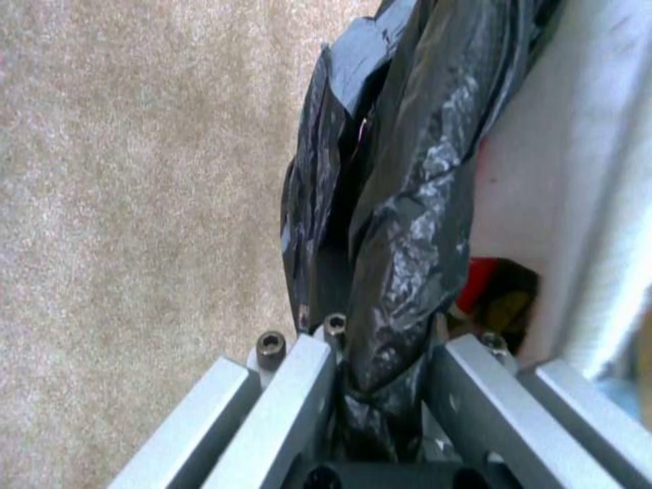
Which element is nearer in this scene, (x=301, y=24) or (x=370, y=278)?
(x=370, y=278)

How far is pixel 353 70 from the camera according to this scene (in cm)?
10.7

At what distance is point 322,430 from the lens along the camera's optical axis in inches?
3.37

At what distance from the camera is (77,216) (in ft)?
0.995

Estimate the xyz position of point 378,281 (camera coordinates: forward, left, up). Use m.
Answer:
(0.077, -0.013, -0.007)

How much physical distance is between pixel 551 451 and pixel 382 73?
0.281 ft

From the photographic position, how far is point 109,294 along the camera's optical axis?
318 mm

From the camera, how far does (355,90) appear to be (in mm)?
104

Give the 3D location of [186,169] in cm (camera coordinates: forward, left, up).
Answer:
(36.1, 15.0, 6.1)

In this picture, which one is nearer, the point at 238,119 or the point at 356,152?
the point at 356,152

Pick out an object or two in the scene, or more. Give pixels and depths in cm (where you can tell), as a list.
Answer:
- red packet (478, 281)
- crinkly black bag (407, 204): 7.4 cm

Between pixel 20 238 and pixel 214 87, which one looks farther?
pixel 214 87

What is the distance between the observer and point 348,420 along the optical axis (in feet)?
0.275

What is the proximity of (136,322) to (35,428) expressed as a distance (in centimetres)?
9.8

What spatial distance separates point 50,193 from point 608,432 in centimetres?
38.0

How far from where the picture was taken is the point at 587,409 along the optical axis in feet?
0.231

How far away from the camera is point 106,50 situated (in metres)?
0.317

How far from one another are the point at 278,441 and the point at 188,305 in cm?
32.9
